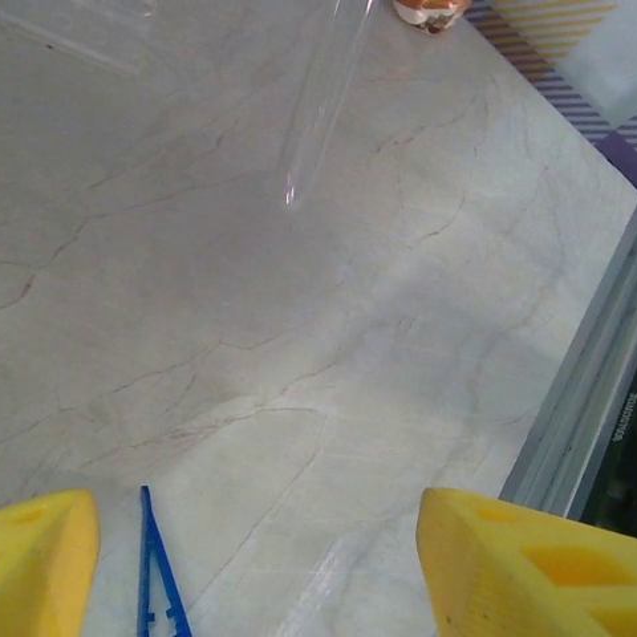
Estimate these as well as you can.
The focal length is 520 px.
the slim blue tweezers at 149,538 relative offset (hand frame)	left by 4 cm / down by 9 cm / forward by 8 cm
the test tube at 317,106 distance from fingertips	31 cm
